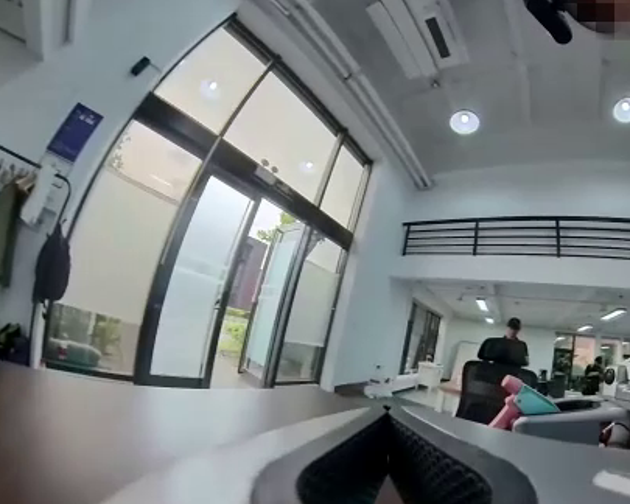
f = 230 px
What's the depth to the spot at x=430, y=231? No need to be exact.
439 centimeters.
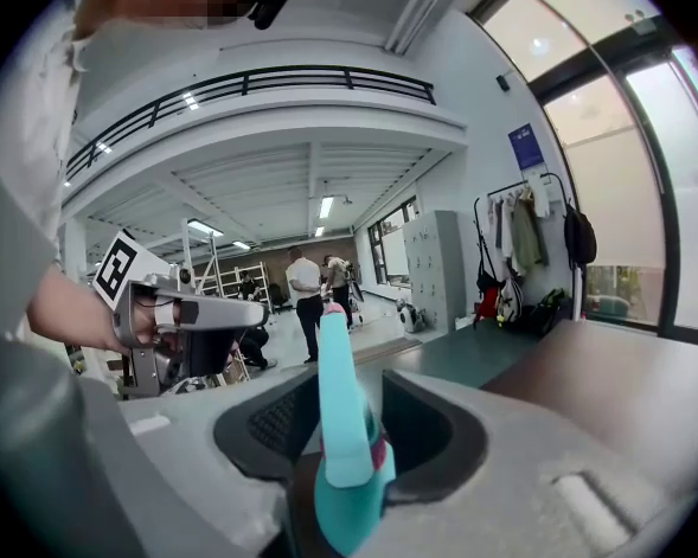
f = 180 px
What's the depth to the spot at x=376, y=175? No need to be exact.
300 centimeters.
